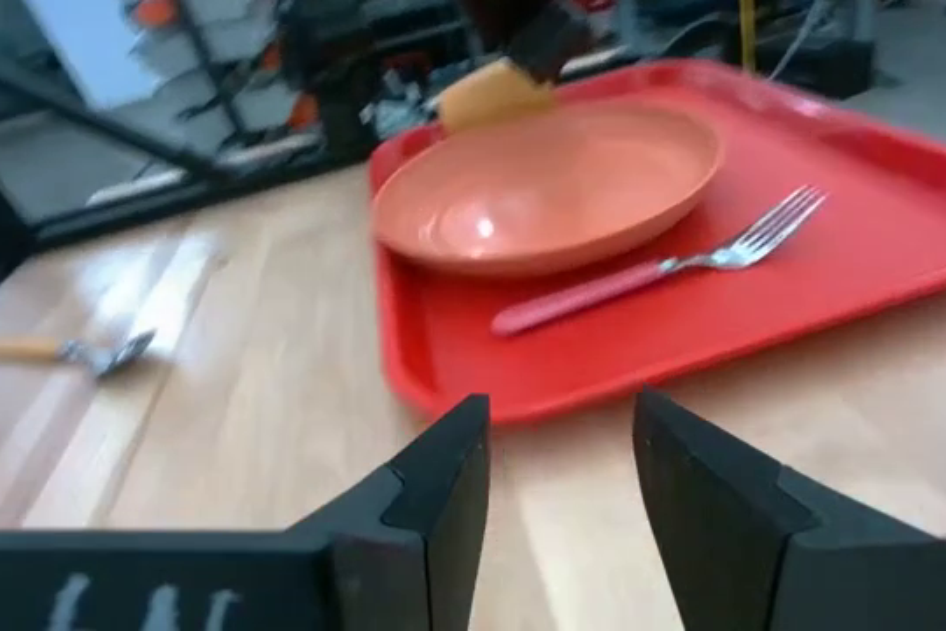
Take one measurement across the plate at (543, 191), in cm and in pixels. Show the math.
True size ≈ 23.7 cm
Opposite edges: (375, 236), (721, 148)
Size in the image = √((721 − 375)² + (236 − 148)²) = 357 px
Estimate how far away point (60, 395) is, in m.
0.36
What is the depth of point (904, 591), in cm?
4.2
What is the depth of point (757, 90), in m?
0.48
